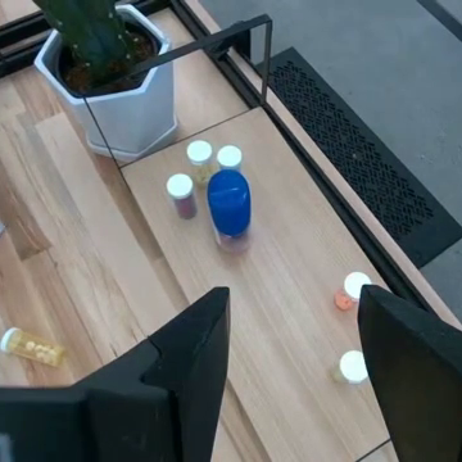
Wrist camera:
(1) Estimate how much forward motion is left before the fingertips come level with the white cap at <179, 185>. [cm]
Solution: Approximately 32.2 cm.
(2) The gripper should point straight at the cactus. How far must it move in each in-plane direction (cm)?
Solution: 16.8 cm to the left, 10.5 cm up.
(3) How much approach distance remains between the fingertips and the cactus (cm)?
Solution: Approximately 33.6 cm.
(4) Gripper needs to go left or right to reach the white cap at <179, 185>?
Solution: Left.
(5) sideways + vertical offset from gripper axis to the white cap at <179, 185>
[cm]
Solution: 8.9 cm to the left, 5.0 cm down.
